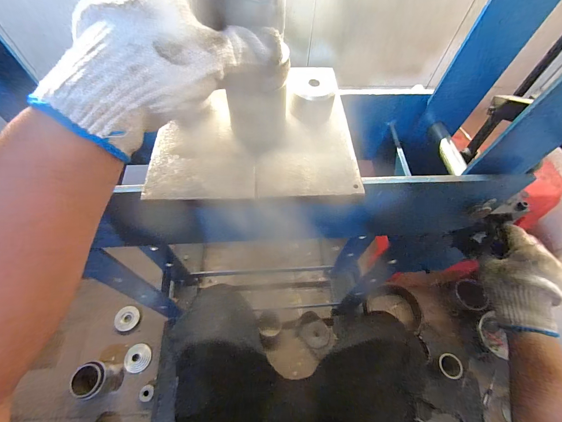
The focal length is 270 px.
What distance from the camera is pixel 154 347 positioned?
80.7cm

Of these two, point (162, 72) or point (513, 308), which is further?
point (513, 308)

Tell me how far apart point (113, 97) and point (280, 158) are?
0.151 meters

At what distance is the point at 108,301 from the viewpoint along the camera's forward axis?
91.3 centimetres

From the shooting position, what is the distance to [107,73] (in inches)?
5.22

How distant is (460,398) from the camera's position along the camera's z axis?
0.739 metres

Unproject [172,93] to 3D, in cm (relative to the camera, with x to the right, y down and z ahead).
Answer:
(-6.1, -6.6, 15.1)

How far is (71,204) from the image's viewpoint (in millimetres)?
159

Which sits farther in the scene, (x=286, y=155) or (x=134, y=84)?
(x=286, y=155)

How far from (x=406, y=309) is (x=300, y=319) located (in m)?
0.329

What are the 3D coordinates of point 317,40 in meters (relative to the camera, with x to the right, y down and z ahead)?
(0.083, -0.393, 0.617)

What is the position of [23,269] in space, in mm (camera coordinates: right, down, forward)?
(-146, 33, 151)

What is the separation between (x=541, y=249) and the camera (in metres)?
0.350

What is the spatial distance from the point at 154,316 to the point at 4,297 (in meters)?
0.789

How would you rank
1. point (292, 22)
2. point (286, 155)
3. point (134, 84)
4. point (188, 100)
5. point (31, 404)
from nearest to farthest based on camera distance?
point (134, 84) < point (188, 100) < point (286, 155) < point (292, 22) < point (31, 404)

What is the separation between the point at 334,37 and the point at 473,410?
1025mm

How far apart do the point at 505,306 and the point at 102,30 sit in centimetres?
50.6

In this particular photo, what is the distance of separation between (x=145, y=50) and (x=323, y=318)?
813 millimetres

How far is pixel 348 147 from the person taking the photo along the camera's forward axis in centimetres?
27.4

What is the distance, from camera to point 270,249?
1.010 metres

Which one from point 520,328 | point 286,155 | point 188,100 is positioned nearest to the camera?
point 188,100

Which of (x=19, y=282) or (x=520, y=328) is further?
(x=520, y=328)

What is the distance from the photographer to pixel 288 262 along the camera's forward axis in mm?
975
